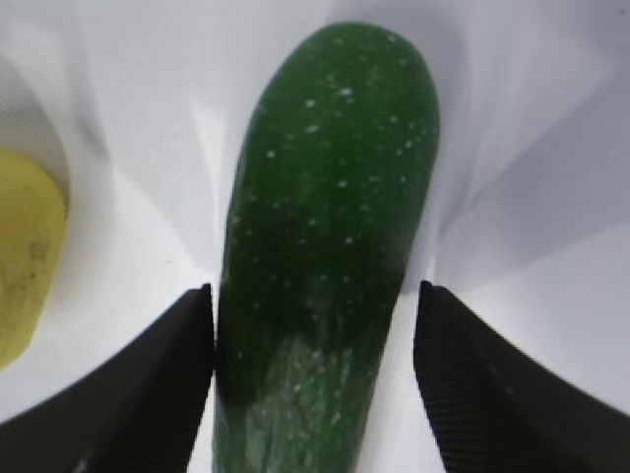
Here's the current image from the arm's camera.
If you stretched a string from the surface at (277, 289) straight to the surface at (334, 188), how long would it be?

The distance is about 2.6 cm.

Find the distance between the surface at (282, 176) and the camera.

10.8 cm or so.

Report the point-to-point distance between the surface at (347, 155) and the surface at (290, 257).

Roughly 2.6 cm in a straight line.

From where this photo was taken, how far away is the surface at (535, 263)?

Roughly 13.9 cm from the viewpoint.

